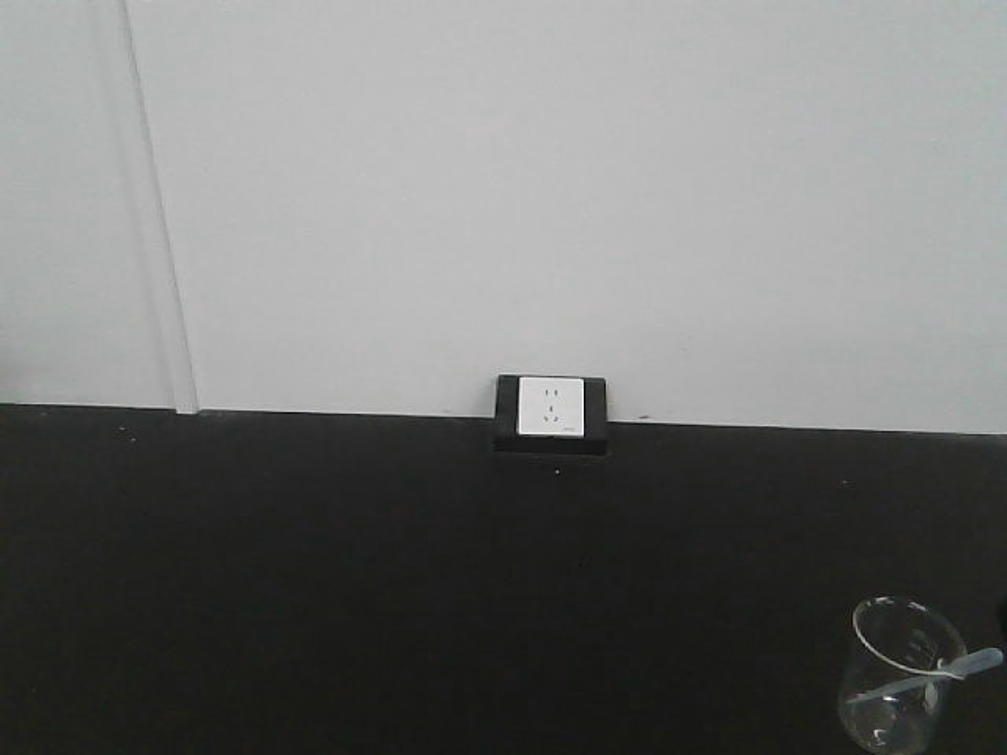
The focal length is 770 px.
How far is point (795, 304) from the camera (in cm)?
99.7
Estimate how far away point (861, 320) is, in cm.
99.5
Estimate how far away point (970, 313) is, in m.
0.980
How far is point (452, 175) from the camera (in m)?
0.947
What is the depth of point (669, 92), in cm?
89.5
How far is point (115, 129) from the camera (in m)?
0.941
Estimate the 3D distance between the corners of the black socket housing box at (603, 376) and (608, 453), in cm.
11.2
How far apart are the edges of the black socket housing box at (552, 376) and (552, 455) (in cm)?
11.1
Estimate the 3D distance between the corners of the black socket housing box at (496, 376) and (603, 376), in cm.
14.5
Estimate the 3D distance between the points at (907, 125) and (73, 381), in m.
1.138
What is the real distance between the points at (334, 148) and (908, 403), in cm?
81.8
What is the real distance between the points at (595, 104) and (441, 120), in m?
0.182
